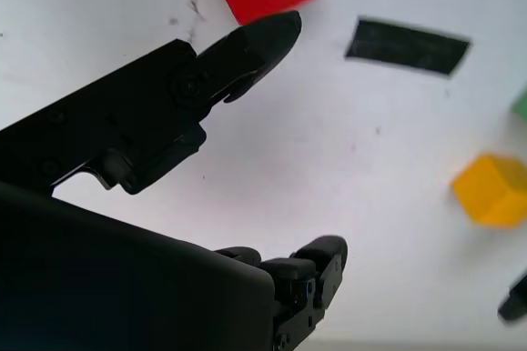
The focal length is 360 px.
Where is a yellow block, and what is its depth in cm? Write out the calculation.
Pixel: (491, 189)
Endpoints: (488, 153), (488, 226)
Apparent size = 226 - 153 = 73 px
True size ≈ 6.7 cm
Distance from the camera = focal length * true size / apparent size = 360 * 6.7 / 73 = 33.0 cm
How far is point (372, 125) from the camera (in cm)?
29.7
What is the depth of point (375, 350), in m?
0.72
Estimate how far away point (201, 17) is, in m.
0.23
